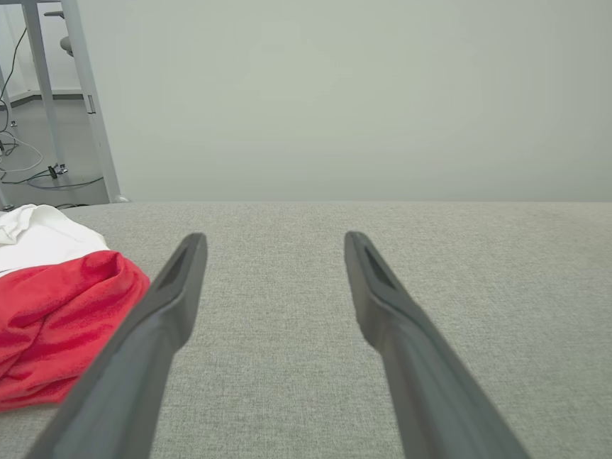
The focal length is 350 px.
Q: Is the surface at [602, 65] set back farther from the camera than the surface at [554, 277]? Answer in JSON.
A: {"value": true}
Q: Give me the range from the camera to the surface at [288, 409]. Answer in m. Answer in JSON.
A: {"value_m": 0.22}
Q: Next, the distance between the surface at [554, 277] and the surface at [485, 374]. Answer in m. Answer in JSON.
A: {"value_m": 0.15}
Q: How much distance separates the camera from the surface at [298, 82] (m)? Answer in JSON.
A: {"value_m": 0.60}
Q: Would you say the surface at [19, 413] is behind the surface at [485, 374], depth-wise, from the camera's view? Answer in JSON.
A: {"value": false}
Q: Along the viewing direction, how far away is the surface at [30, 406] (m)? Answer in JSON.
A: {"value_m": 0.20}
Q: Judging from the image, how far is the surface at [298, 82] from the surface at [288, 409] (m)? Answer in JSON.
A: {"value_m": 0.53}
